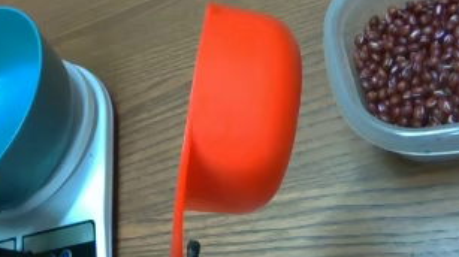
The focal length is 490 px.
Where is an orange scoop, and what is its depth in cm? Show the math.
Position in the image: (247, 76)
Edge pixels: (185, 136), (290, 152)
Apparent size = sqrt((290 - 185)^2 + (152 - 136)^2) = 106 px
Actual size ≈ 2.7 cm
Depth = focal length * actual size / apparent size = 490 * 2.7 / 106 = 12.5 cm
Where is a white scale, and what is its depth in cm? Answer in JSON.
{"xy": [59, 227], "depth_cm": 35.9}
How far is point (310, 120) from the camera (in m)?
0.334
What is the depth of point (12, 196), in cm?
33.8
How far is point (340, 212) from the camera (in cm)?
29.6
